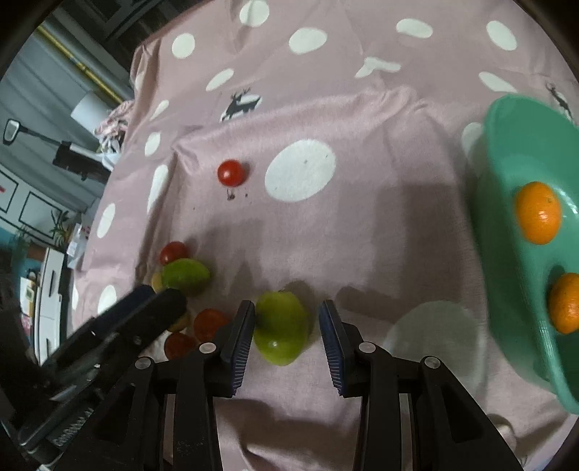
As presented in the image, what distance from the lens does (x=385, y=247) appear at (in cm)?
13.2

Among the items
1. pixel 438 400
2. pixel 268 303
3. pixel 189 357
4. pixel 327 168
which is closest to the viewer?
pixel 438 400

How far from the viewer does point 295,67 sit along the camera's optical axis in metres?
0.26

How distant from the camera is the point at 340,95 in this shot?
6.55 inches

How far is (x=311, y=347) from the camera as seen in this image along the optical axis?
0.437ft

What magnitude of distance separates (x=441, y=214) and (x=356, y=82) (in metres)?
0.17

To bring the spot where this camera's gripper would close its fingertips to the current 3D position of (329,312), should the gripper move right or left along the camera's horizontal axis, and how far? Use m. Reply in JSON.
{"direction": "right", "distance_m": 0.018}

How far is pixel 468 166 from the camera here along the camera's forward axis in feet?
0.39

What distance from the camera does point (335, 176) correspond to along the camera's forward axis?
0.569 ft

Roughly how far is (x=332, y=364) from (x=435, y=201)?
10.7 centimetres

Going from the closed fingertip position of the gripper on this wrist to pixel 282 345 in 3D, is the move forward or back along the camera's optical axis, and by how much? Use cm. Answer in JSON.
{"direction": "back", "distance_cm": 2.3}

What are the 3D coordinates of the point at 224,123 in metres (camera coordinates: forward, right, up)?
(0.217, -0.073, 0.142)

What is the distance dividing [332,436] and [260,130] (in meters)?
0.27

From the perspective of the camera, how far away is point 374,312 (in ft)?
0.41

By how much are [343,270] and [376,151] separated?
0.327ft

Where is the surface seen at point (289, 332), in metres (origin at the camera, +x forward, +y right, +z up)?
(0.106, 0.000, -0.042)

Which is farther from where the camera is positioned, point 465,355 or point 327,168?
point 327,168

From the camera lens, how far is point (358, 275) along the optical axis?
5.40 inches

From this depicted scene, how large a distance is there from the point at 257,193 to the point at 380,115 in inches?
5.30

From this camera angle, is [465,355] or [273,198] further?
[273,198]

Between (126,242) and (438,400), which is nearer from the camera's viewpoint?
(438,400)

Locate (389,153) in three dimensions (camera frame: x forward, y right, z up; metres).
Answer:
(0.144, 0.075, 0.071)

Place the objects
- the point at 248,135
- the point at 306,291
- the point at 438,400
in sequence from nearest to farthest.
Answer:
the point at 438,400 → the point at 306,291 → the point at 248,135

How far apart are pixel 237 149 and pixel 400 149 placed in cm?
16.5

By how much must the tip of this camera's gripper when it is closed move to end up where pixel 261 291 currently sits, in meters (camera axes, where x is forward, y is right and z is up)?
(0.032, -0.021, 0.005)

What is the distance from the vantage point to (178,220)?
0.734ft

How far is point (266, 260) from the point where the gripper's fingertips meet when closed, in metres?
0.05
